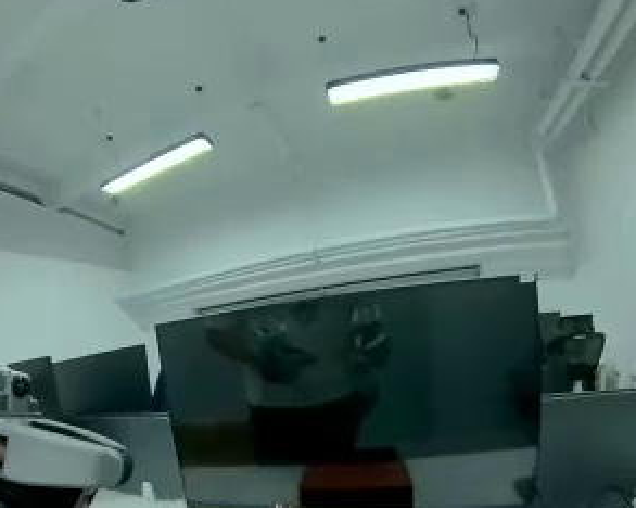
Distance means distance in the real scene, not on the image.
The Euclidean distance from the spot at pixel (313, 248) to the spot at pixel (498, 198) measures 2.01 m.
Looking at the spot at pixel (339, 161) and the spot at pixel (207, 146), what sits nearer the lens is the spot at pixel (207, 146).
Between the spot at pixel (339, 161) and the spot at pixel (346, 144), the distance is 0.22 m.
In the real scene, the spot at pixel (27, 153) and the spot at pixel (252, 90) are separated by 2.40 m, point to point.
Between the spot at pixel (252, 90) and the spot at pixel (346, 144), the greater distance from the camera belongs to the spot at pixel (346, 144).
